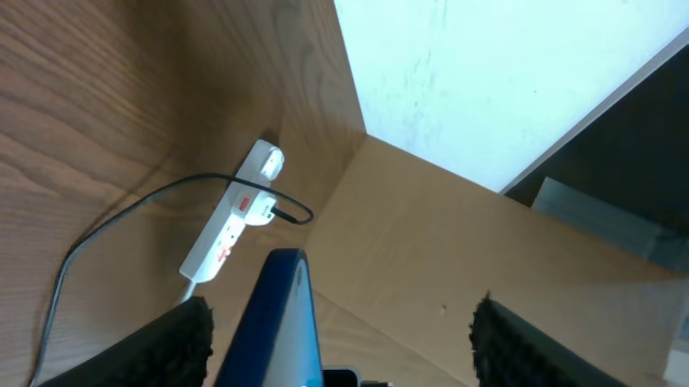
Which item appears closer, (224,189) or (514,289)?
(224,189)

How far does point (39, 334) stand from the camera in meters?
0.305

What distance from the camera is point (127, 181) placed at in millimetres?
311

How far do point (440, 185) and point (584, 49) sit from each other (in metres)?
0.513

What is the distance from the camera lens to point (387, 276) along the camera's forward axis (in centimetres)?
80.5

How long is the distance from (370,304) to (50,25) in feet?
2.378

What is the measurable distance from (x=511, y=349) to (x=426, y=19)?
16.50 inches

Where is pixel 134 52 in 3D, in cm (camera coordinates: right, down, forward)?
(-16.0, -10.7, 26.0)

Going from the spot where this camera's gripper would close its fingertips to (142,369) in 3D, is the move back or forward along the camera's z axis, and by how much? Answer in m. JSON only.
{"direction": "back", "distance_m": 0.031}

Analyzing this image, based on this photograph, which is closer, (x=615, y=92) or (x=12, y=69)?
(x=12, y=69)

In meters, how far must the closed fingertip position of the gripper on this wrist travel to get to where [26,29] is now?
0.245

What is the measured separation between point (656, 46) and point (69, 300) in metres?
0.565

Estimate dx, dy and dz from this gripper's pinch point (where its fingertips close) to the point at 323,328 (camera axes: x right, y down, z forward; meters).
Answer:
(-0.054, 0.275, 0.706)

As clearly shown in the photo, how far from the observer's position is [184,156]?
36.1 centimetres

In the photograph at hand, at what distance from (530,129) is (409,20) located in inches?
9.41

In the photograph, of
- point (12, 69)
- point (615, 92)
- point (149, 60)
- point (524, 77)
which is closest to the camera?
point (12, 69)

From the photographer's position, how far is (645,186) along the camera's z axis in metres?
0.616

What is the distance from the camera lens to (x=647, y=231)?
2.389 ft

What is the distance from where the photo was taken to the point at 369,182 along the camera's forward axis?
0.873 metres

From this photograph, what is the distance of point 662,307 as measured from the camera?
2.238 ft

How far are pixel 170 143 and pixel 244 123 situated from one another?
0.108 meters

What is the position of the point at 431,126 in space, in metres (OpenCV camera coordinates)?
(0.161, -0.130, 0.673)

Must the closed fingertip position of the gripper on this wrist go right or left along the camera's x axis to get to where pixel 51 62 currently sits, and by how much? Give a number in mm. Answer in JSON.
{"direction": "left", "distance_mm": 184}

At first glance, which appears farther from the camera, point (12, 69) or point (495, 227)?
point (495, 227)

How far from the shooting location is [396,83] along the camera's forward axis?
0.595 meters

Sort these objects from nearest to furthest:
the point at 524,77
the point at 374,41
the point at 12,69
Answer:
the point at 12,69, the point at 524,77, the point at 374,41

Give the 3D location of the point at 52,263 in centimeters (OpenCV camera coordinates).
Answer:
(-24.1, 5.7, 28.3)
